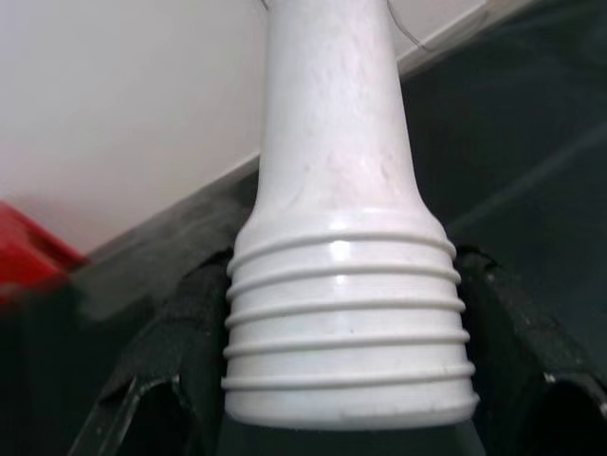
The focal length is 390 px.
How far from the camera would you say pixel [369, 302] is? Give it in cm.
Approx. 6.4 cm
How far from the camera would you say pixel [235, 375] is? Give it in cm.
Approx. 7.0 cm
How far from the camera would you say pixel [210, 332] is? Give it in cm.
Approx. 7.0 cm
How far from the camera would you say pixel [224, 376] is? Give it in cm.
Approx. 7.4 cm
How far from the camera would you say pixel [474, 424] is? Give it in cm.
Approx. 7.2 cm
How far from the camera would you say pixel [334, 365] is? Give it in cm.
Approx. 6.2 cm
